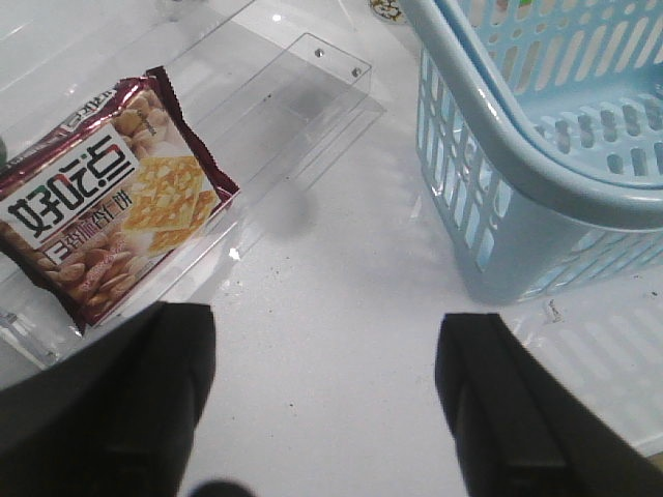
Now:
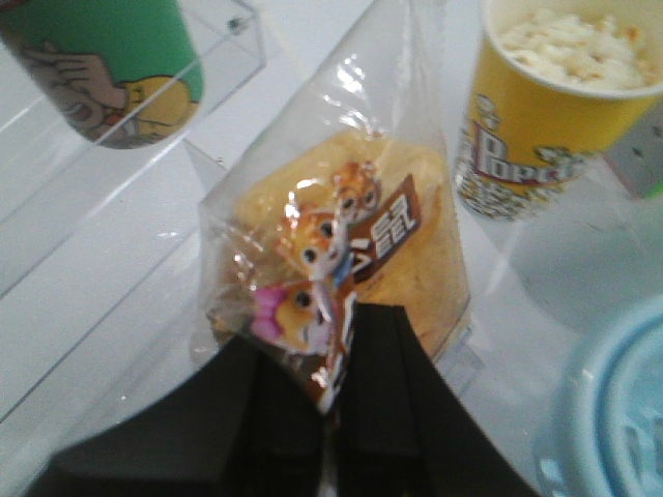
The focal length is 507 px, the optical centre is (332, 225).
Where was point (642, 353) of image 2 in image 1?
out of view
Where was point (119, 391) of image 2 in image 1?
hidden
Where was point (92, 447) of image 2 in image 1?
on the gripper
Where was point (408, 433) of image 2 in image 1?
on the gripper
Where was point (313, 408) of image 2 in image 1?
on the gripper
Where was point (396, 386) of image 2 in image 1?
on the gripper
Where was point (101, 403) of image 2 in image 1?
hidden
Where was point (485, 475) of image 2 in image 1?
on the gripper
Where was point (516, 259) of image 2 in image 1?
[417, 47]
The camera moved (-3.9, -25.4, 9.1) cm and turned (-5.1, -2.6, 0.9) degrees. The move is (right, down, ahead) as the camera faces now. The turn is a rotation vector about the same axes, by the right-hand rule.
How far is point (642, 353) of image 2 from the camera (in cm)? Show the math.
Same point in image 1: out of view, so can't triangulate
Depth by eye ≈ 19.3 cm
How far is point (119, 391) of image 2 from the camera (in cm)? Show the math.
Same point in image 1: hidden, so can't triangulate
Depth by eye ≈ 37.9 cm
